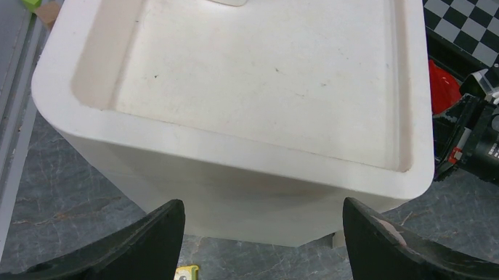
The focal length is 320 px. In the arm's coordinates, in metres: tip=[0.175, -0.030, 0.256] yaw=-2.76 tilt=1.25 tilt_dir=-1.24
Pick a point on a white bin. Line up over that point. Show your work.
White bin: pixel (245, 109)
Going straight down, the gripper lands at: (238, 255)
Gap right in the picture ≈ -0.009 m, after correcting for the viewing angle (in raw pixels, the point is right of the landing spot)
Gap up in the picture ≈ 0.058 m
Picture right, in the arm's axes = (cos(yaw), sin(yaw)) = (cos(-2.76), sin(-2.76)) = (-0.928, -0.372)
Picture up, in the arm's axes = (-sin(yaw), cos(yaw)) = (0.372, -0.928)
Move = gap right * picture right + gap up * picture up = -0.009 * (-0.928, -0.372) + 0.058 * (0.372, -0.928) = (0.030, -0.050) m
New position = tip + move = (0.175, -0.030) + (0.030, -0.050) = (0.205, -0.080) m
Distance to move = sqrt(0.030^2 + (-0.050)^2) = 0.058 m
Lined up before moving (within 0.02 m)? 0.058 >= 0.02, so no
